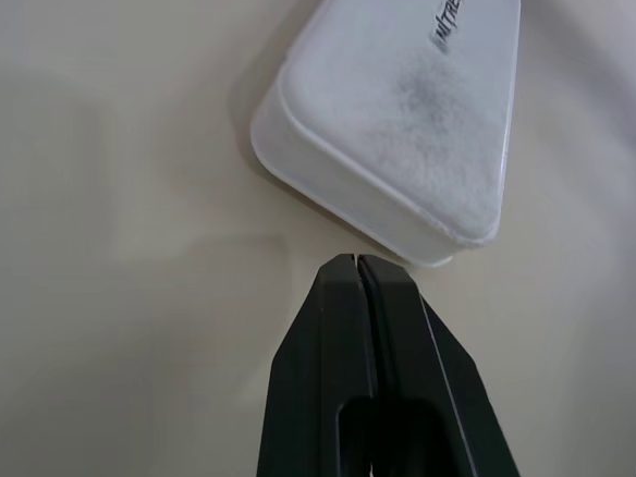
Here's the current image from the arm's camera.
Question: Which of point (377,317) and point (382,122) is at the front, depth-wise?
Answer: point (377,317)

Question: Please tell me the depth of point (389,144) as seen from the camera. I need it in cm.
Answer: 11.7

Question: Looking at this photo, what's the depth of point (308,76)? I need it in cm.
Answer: 11.4

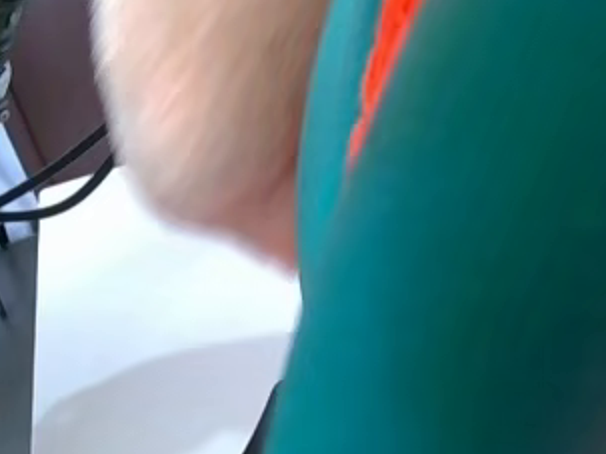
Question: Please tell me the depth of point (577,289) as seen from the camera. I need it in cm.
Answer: 5.4

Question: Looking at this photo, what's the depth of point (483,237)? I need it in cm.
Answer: 5.3

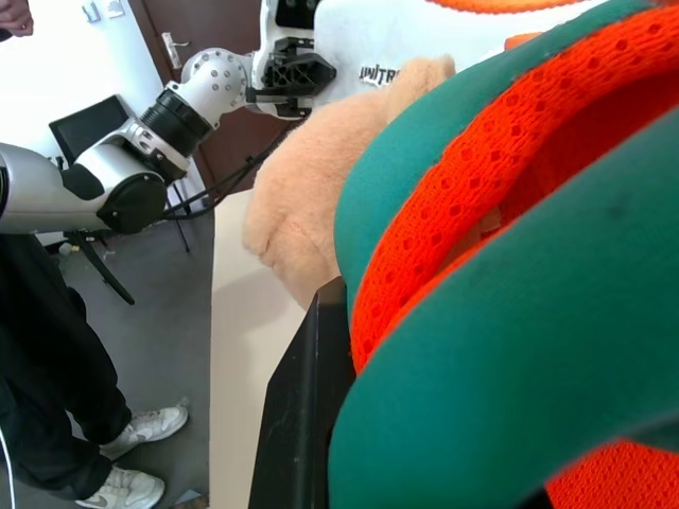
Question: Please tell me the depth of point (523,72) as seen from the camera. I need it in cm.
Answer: 6.0

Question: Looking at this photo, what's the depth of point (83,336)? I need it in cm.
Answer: 88.2

